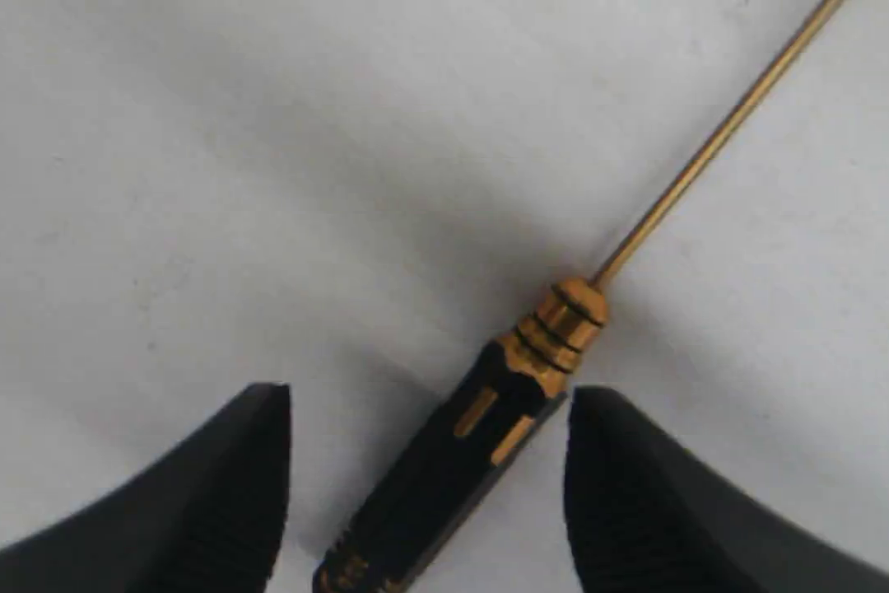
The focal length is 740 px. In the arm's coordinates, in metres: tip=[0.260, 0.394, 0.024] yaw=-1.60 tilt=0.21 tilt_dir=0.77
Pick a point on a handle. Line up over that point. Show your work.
Handle: pixel (464, 456)
Spot straight below the gripper: (451, 367)
Gap right in the picture ~ 0.004 m
Gap up in the picture ~ -0.012 m
Picture right, in the arm's axes = (cos(yaw), sin(yaw)) = (cos(-1.60), sin(-1.60)) = (-0.029, -1.000)
Picture up, in the arm's axes = (-sin(yaw), cos(yaw)) = (1.000, -0.029)
Move = gap right * picture right + gap up * picture up = 0.004 * (-0.029, -1.000) + (-0.012) * (1.000, -0.029) = (-0.012, -0.004) m
New position = tip + move = (0.260, 0.394) + (-0.012, -0.004) = (0.248, 0.390) m
Distance to move = sqrt((-0.012)**2 + (-0.004)**2) = 0.013 m
Lined up before the move (within 0.02 m)? 0.013 < 0.02, so yes
